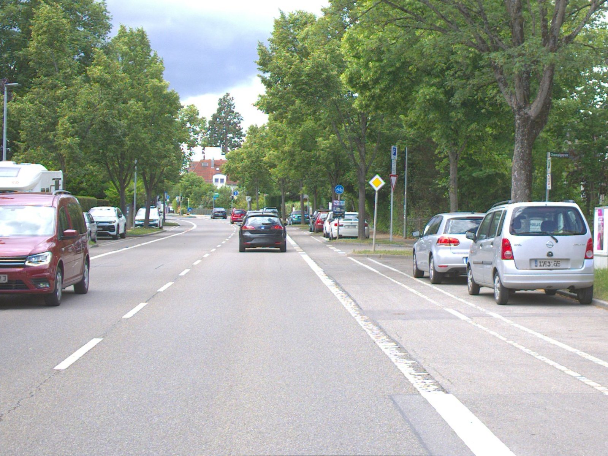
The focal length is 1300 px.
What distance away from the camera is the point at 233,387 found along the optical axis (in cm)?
1133

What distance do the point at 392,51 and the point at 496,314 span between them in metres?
23.0

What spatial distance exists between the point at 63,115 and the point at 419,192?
2303cm

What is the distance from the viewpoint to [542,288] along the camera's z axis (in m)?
20.8

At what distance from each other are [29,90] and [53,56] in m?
6.30

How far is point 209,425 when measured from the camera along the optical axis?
9.31 meters

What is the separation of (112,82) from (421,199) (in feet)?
77.7

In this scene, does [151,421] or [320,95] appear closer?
[151,421]

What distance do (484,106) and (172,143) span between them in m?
33.0

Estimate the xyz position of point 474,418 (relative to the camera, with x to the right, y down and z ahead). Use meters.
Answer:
(1.26, 1.41, 9.64)

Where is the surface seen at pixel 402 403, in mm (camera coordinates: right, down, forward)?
(786, 1396, 10412)

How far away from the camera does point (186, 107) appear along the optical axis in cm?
7423

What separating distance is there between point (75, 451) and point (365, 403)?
2.85 m

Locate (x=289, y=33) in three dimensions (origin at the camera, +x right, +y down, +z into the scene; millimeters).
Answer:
(-659, -8632, 58231)

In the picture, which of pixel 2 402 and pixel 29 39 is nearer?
pixel 2 402

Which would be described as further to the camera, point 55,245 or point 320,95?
point 320,95

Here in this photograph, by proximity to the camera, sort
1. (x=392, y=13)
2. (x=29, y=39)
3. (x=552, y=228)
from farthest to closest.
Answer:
(x=29, y=39) → (x=392, y=13) → (x=552, y=228)

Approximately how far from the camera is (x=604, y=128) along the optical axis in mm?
56876

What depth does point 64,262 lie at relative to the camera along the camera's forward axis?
20603mm

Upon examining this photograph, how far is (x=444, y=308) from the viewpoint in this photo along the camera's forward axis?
20410 millimetres

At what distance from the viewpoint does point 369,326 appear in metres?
17.3

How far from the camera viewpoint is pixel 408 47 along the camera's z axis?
40.5 m

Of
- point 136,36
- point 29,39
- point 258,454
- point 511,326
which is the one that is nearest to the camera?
point 258,454
